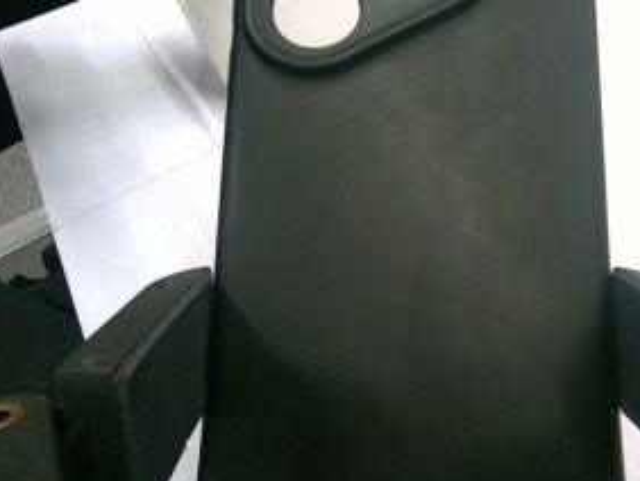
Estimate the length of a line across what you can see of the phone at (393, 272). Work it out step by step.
True size ≈ 6.7 cm
Edges: (216, 272), (609, 272)
Size in pixels = 609 − 216 = 393 px
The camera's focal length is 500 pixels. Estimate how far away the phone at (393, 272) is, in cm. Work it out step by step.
Distance from the camera = focal length × true size ÷ size in pixels = 500 × 6.7 ÷ 393 = 8.5 cm
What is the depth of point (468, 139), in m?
0.085
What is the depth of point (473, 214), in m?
0.083
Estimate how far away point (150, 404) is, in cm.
6.2
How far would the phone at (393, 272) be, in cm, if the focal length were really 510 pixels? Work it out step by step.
Distance from the camera = focal length × true size ÷ size in pixels = 510 × 6.7 ÷ 393 = 8.7 cm
